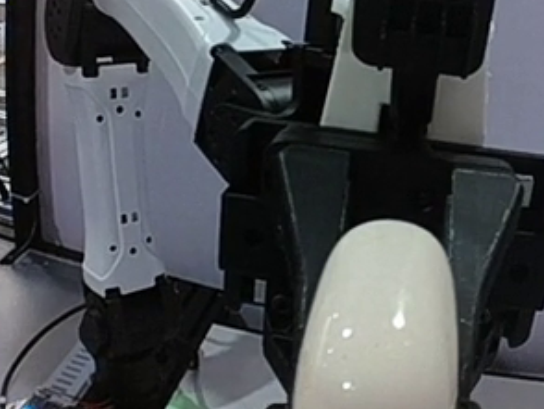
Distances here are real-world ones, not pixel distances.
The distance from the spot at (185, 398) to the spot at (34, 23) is 48 centimetres.
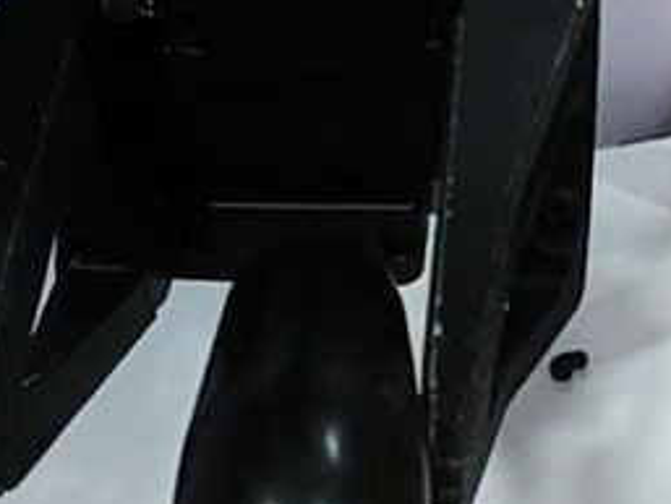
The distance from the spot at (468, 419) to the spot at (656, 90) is 78 centimetres.
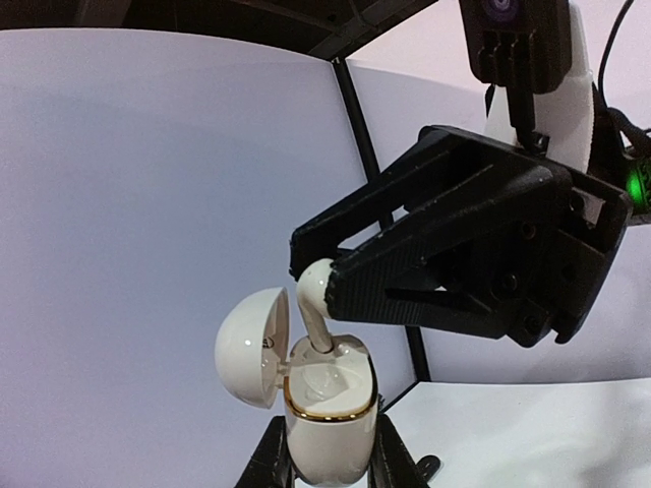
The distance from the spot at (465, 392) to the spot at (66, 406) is 81 centimetres.
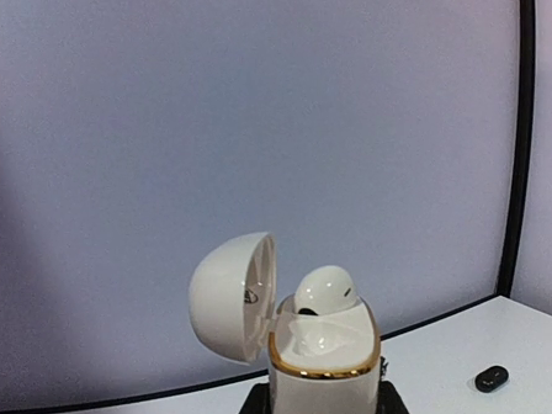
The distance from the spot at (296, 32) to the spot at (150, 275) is 41 centimetres.
